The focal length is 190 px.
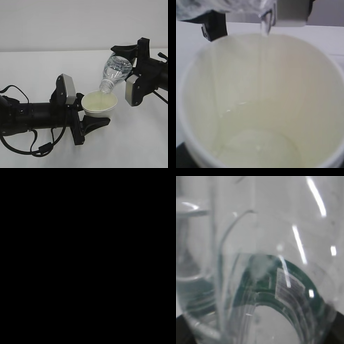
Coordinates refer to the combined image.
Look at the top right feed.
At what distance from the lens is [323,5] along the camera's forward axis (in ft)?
4.488

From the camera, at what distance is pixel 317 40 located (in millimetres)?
457

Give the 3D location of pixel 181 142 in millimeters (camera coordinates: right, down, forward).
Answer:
(-88, 66, 220)

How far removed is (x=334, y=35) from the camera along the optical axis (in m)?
0.481

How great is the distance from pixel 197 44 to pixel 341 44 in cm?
32.5

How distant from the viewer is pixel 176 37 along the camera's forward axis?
1.577 ft

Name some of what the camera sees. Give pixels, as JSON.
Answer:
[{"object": "water", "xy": [264, 27]}, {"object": "paper cup", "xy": [265, 110]}]

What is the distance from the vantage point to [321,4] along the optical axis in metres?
1.369

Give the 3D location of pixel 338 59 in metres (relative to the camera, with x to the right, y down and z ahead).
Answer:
(0.151, -0.048, 0.379)

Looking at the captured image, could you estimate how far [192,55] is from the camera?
1.307ft

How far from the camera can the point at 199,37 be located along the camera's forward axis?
476mm

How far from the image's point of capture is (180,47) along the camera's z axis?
43.2 cm
